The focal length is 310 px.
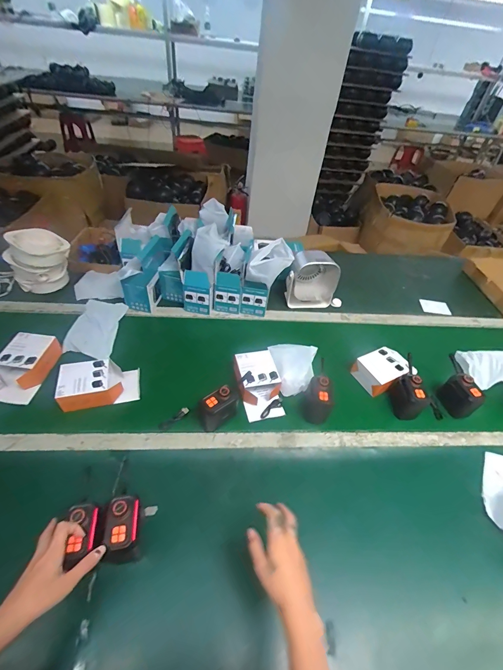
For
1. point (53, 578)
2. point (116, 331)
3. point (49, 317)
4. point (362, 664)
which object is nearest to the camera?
point (53, 578)

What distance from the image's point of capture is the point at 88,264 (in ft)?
3.768

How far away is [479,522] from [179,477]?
0.642 m

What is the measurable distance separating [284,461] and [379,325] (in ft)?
2.004

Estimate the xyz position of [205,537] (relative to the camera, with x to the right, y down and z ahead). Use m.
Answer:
(-0.090, 0.394, 0.605)

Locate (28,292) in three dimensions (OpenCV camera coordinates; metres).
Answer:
(-0.755, -0.145, 1.052)

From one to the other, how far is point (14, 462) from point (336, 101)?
9.025 feet

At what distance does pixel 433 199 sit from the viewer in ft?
7.834

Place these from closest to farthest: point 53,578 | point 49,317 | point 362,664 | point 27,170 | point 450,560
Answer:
point 53,578
point 362,664
point 450,560
point 49,317
point 27,170

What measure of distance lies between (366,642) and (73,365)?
82.8cm

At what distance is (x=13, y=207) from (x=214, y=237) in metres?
1.681

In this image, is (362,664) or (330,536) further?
(330,536)

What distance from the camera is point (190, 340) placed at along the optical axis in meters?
1.046

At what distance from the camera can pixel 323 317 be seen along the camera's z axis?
1.086 metres

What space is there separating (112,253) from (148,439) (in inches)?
33.08

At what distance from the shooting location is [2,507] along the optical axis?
676mm

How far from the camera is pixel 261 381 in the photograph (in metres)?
0.794

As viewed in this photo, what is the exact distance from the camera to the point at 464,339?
1.050 meters

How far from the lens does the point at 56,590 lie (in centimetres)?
42.3

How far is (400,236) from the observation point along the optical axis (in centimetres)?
214.5

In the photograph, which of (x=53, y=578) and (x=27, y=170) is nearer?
(x=53, y=578)

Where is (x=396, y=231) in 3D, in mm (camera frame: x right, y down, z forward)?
(999, -712, 2139)

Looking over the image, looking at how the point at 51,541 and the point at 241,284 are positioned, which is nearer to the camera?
the point at 51,541
